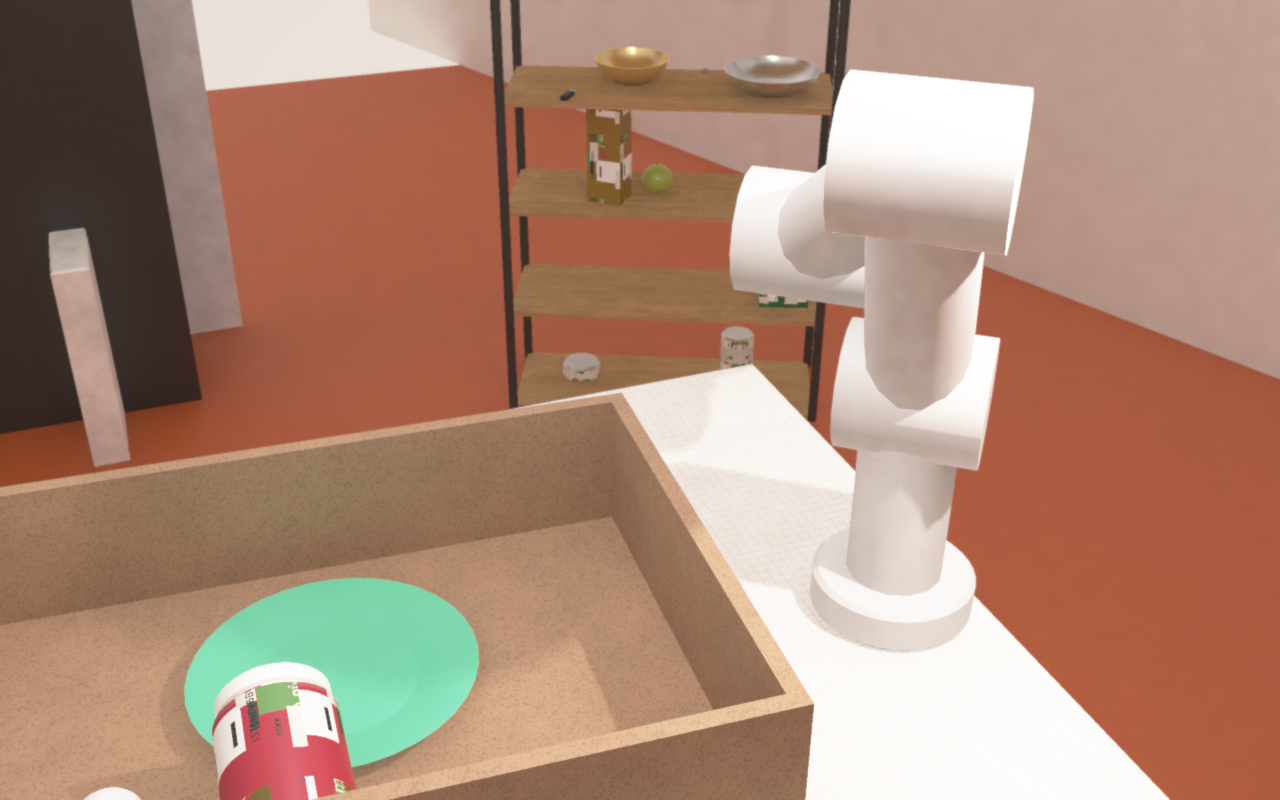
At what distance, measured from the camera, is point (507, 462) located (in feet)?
3.76

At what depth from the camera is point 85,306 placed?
264.6 centimetres

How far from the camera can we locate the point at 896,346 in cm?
91.6

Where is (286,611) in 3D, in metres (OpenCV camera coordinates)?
(-0.277, 0.166, 1.071)

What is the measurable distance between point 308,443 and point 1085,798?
2.080 ft

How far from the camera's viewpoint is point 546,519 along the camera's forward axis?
1.19 metres

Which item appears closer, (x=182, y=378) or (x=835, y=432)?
(x=835, y=432)

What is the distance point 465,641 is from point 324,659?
107mm

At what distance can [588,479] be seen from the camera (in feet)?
3.87

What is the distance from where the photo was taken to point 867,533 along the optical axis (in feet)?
3.44

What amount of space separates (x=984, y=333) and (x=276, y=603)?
2.57m

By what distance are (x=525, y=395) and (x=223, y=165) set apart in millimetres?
1811

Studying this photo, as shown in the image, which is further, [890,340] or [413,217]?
[413,217]

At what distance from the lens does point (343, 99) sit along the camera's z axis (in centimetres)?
492.0

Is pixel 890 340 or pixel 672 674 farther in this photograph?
pixel 672 674

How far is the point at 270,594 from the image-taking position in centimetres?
111.0

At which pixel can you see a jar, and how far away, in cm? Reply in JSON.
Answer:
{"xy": [280, 736], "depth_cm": 84.1}

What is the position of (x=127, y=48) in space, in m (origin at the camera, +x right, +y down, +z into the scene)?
(-0.992, -0.681, 2.649)
